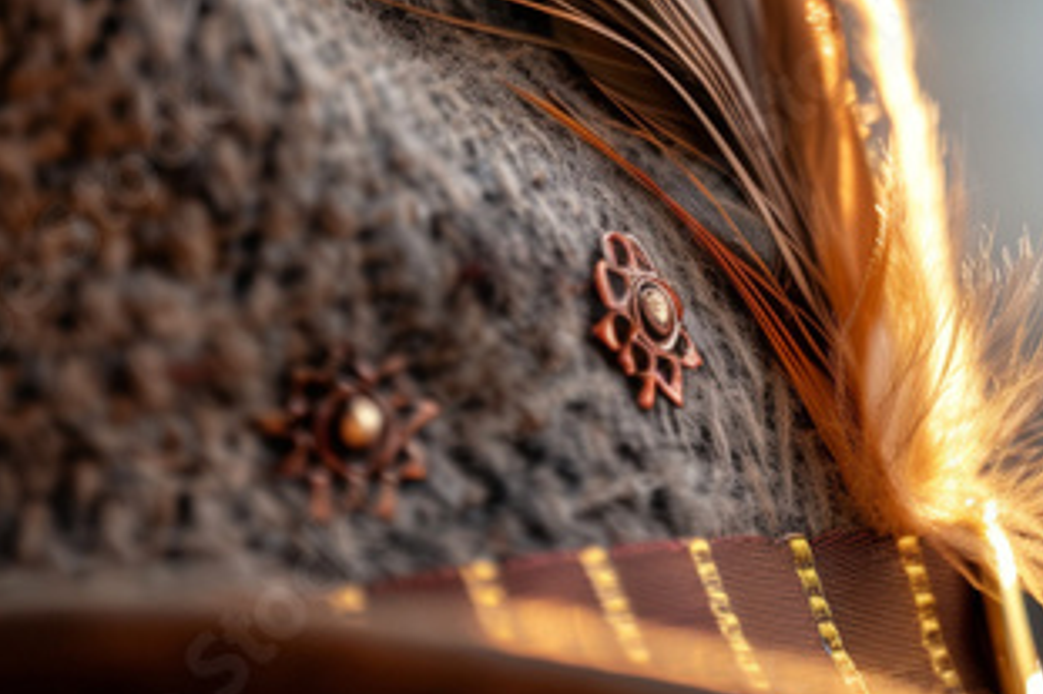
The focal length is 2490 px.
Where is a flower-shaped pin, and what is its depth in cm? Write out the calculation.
Location: (350, 434)
Edges: (340, 353), (380, 517)
Apparent size = sqrt((380 - 340)^2 + (517 - 353)^2) = 169 px
Physical size ≈ 1.3 cm
Depth = focal length * physical size / apparent size = 2490 * 1.3 / 169 = 19.2 cm
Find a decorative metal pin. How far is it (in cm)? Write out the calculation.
Location: (642, 320)
Edges: (612, 233), (679, 407)
Apparent size = sqrt((679 - 612)^2 + (407 - 233)^2) = 186 px
Physical size ≈ 1.6 cm
Depth = focal length * physical size / apparent size = 2490 * 1.6 / 186 = 21.4 cm
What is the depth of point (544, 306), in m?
0.20
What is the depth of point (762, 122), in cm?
24.6
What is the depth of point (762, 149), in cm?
24.3
